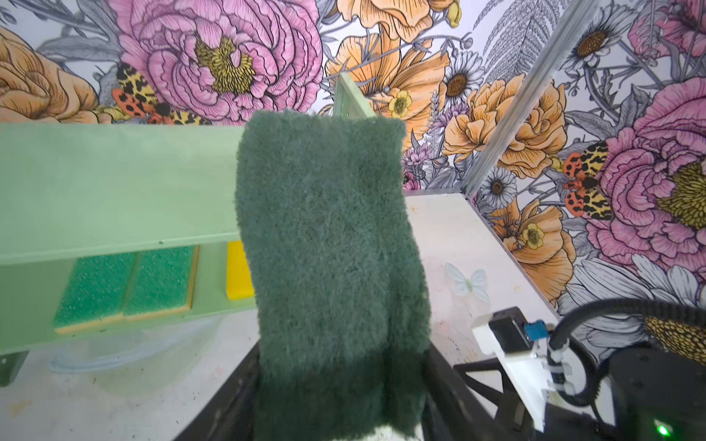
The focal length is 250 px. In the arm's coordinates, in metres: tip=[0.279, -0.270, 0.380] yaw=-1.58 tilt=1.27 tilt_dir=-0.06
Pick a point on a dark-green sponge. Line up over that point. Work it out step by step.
Dark-green sponge: at (328, 248)
Going straight down, the gripper lands at: (342, 355)
Offset right in the picture ≈ -0.010 m
Offset up in the picture ≈ 0.023 m
Picture right, in the arm's axes = (cos(yaw), sin(yaw)) = (cos(-1.58), sin(-1.58)) = (-0.009, -1.000)
Picture up, in the arm's axes = (-sin(yaw), cos(yaw)) = (1.000, -0.009)
Move = offset right × picture right + offset up × picture up = -0.010 × (-0.009, -1.000) + 0.023 × (1.000, -0.009) = (0.023, 0.010) m
Target = tip + move = (0.279, -0.270) + (0.023, 0.010) = (0.302, -0.260) m
Distance to move = √(0.023² + 0.010²) = 0.025 m
Already lined up (within 0.02 m)? 0.025 ≥ 0.02, so no
